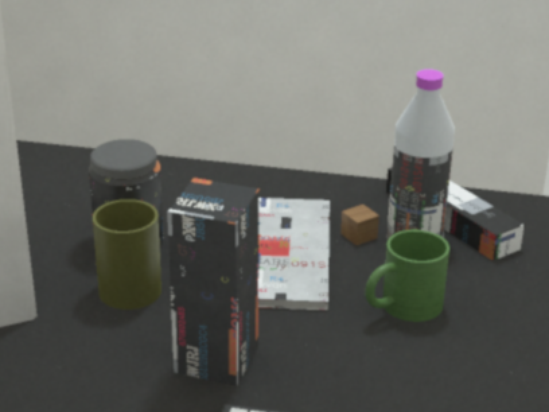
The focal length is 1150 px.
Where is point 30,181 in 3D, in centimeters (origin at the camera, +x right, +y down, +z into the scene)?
(-33.0, -3.4, 154.8)

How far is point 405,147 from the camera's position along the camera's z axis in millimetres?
1344

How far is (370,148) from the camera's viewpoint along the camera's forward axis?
1948mm

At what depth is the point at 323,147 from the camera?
1.964m

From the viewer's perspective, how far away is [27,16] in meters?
1.952

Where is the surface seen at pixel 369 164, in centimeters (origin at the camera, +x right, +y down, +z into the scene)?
(16.0, -6.9, 196.3)

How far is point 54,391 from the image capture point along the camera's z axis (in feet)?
3.832

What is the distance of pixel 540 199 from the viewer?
1521 millimetres

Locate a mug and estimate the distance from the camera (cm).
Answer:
[411, 279], 125.7 cm

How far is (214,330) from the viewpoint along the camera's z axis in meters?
1.153

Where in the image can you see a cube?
[359, 224]

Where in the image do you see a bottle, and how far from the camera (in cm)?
(421, 160), 134.2 cm

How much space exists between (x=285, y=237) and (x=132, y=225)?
19.9 centimetres

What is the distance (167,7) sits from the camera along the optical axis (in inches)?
74.54

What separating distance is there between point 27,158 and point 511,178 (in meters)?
0.802
